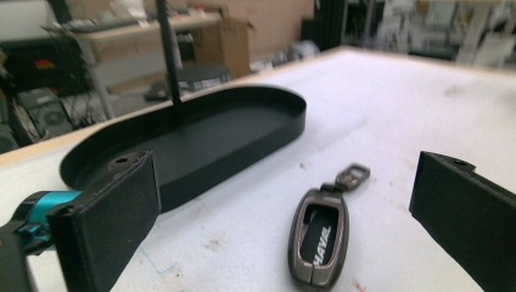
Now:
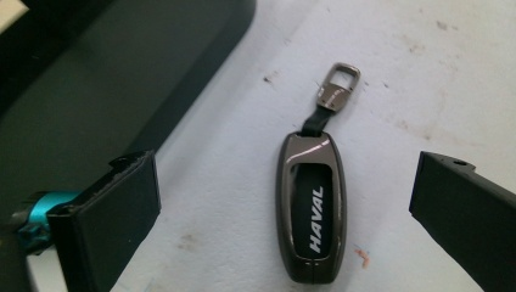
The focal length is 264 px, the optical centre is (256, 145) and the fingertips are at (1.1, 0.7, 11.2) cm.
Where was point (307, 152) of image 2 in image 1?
[321, 198]
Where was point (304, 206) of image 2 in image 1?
[314, 236]
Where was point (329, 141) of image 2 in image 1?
[340, 199]
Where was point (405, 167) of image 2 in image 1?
[403, 233]
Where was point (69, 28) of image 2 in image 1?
[184, 121]
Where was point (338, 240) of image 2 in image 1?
[337, 257]
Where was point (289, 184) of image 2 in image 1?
[303, 217]
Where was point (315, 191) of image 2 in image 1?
[325, 228]
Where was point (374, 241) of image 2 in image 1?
[372, 281]
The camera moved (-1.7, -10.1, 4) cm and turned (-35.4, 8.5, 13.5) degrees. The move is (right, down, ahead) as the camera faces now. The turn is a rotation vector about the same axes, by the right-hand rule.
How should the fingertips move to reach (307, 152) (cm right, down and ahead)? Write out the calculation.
Match in image 1: (321, 198)
Lens distortion: small
Without the rotation = (321, 198) rotated by (35.4, -8.5, -13.5) degrees = (274, 16)
Disparity in y = 16 - 152 = -136 px
Pixels from centre = 16 - 145 = -129 px
Depth = (focal length * move down - pixels from centre * move ahead) / disparity = (264 * (-10.1) - (-129) * 4) / (-136) = (-2666.4 - (-516)) / (-136) = -2150.4 / (-136) = 15.8 cm
Right of the camera = (x - centre x) * depth / focal length = (307 - 256) * 15.8 / 264 = 3.1 cm
Down from the camera = (y - centre y) * depth / focal length = (152 - 145) * 15.8 / 264 = 0.4 cm
Offset = (right, down, depth) - fingertips = (3.1, 0.4, 15.8) - (1.1, 0.7, 11.2) = (2.0, -0.3, 4.6) cm
Would the fingertips close on that exact spot? no
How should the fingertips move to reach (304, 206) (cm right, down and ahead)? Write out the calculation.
Match in image 1: (314, 236)
Lens distortion: small
Without the rotation = (314, 236) rotated by (35.4, -8.5, -13.5) degrees = (273, 57)
Disparity in y = 57 - 206 = -149 px
Pixels from centre = 57 - 145 = -88 px
Depth = (focal length * move down - pixels from centre * move ahead) / disparity = (264 * (-10.1) - (-88) * 4) / (-149) = (-2666.4 - (-352)) / (-149) = -2314.4 / (-149) = 15.5 cm
Right of the camera = (x - centre x) * depth / focal length = (304 - 256) * 15.5 / 264 = 2.8 cm
Down from the camera = (y - centre y) * depth / focal length = (206 - 145) * 15.5 / 264 = 3.6 cm
Offset = (right, down, depth) - fingertips = (2.8, 3.6, 15.5) - (1.1, 0.7, 11.2) = (1.7, 2.9, 4.3) cm
Would the fingertips close on that exact spot? no
